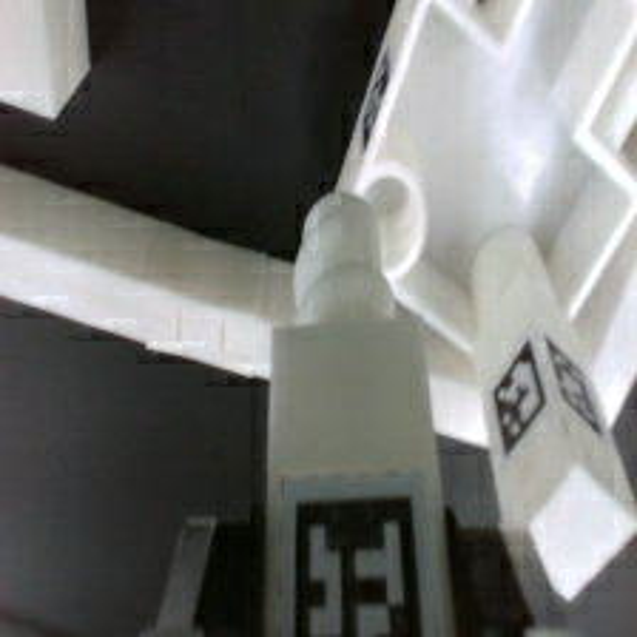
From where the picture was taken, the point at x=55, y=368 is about 25.9 centimetres away.
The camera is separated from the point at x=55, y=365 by 25.9 centimetres.
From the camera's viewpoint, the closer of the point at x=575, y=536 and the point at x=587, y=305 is the point at x=575, y=536.
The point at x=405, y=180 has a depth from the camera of 17.8 centimetres.
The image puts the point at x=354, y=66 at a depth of 19.0 centimetres.
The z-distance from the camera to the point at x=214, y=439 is 27.4 centimetres.
